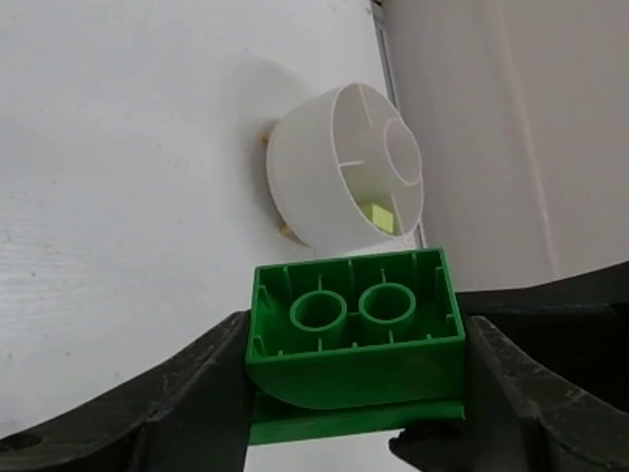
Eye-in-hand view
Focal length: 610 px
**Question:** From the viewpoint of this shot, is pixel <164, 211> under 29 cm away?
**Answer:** no

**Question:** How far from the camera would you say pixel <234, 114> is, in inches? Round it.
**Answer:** 22 in

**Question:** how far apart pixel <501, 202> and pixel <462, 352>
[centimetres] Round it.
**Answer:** 71 cm

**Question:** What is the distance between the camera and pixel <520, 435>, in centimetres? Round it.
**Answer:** 8 cm

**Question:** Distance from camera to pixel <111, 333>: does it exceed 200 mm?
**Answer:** yes

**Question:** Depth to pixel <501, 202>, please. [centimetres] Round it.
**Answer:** 80 cm

